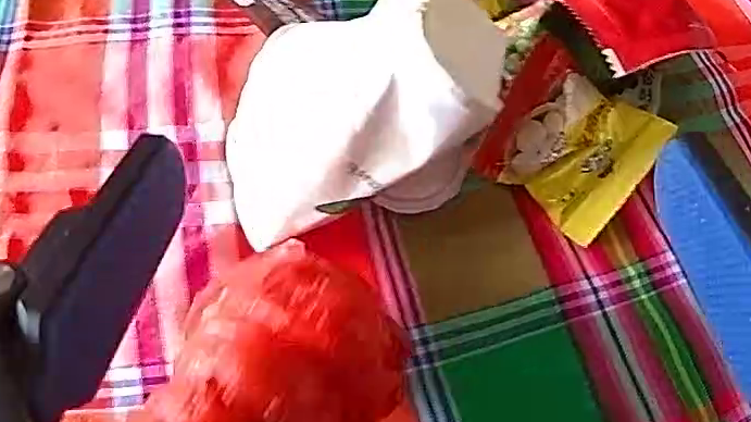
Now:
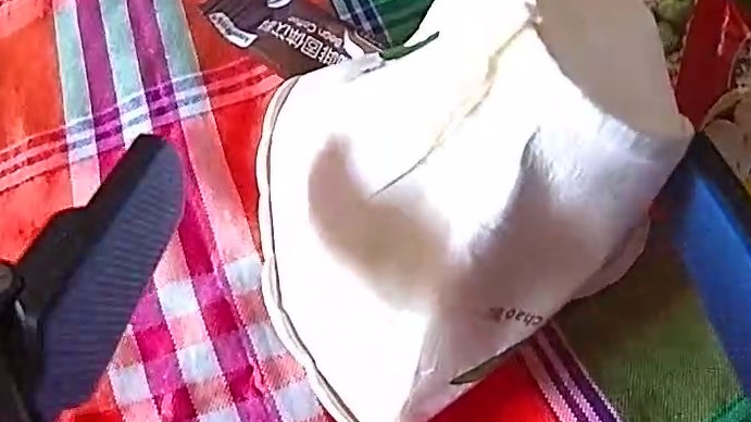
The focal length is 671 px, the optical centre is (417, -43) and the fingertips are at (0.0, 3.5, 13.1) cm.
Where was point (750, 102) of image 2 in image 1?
[556, 115]
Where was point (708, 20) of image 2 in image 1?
[543, 56]
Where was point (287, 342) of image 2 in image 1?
[224, 175]
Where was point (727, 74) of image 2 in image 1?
[546, 92]
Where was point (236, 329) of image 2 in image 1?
[193, 161]
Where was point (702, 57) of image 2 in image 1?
[532, 76]
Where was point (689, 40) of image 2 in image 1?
[526, 64]
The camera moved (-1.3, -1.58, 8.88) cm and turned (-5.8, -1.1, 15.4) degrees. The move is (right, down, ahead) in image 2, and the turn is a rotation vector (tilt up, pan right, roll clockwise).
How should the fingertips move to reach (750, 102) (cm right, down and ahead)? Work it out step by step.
Match in image 1: (556, 115)
Lens distortion: too large to triangulate
Depth by eye ≈ 13.2 cm
Right of the camera ≈ 7.3 cm
Down from the camera ≈ 3.2 cm
From the fingertips = (right, down, depth) − fingertips = (7.3, 3.2, 13.2) − (0.0, 3.5, 13.1) = (7.3, -0.3, 0.1) cm
Is that point where the fingertips would close? no
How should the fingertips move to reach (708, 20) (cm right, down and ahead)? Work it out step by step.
Match in image 1: (543, 56)
Lens distortion: too large to triangulate
Depth by eye ≈ 13.8 cm
Right of the camera ≈ 6.4 cm
Down from the camera ≈ 1.4 cm
From the fingertips = (right, down, depth) − fingertips = (6.4, 1.4, 13.8) − (0.0, 3.5, 13.1) = (6.4, -2.1, 0.7) cm
Is that point where the fingertips would close? no
